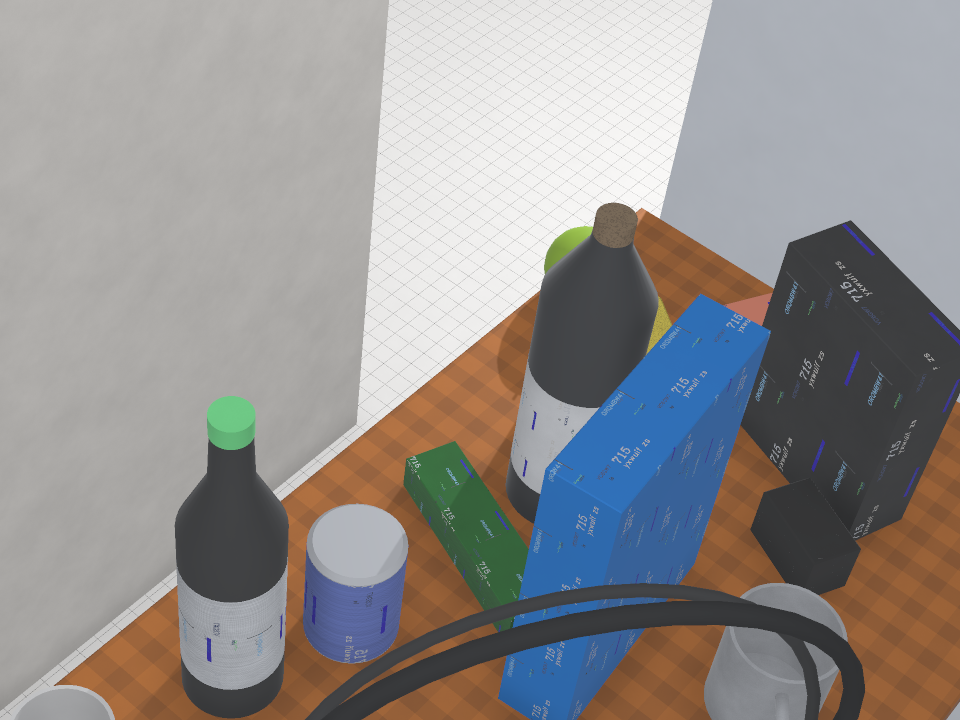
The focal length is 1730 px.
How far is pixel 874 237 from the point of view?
161.2cm

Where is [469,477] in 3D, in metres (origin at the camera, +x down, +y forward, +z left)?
(0.095, 1.401, 0.009)

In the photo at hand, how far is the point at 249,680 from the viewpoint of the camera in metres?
1.24

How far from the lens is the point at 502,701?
1.30m

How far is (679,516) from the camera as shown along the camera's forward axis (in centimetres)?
125.3

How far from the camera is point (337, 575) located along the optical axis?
1.24m

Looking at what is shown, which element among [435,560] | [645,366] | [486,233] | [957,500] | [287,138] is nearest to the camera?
[645,366]

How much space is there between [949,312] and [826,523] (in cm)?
32.1

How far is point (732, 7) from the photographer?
1.58 metres

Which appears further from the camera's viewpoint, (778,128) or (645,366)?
(778,128)

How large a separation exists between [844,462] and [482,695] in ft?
1.15

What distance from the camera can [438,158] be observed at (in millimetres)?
2675

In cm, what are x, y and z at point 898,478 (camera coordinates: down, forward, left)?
(9.6, 139.8, -33.9)

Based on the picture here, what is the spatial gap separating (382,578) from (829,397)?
40.1cm

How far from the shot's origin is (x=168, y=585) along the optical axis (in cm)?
209.6

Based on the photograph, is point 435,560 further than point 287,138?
No

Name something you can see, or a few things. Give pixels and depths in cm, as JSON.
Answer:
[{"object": "box", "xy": [852, 377], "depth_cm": 135.1}]

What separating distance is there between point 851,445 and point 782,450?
0.324 feet
